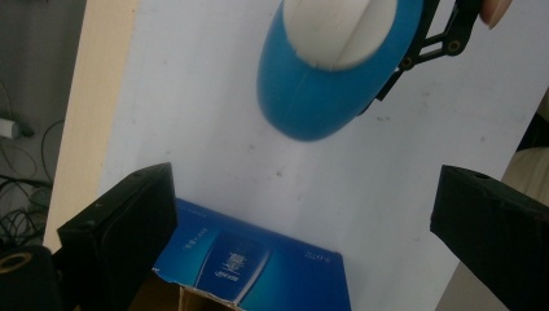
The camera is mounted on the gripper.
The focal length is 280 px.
the blue box @ <258, 272> camera depth:
282 mm
distance from camera to the point at <279, 261>:
318 mm
line length the blue box @ <258, 272> to the point at <451, 297>:
279 mm
camera proximity the point at <101, 65> vs the point at <61, 70>:
the point at <101, 65>
distance the point at <251, 272> to the point at <11, 68>:
1539 mm
the point at <451, 297> depth estimate:
374 mm
the point at <11, 68> or the point at <251, 272> in front:
the point at <251, 272>
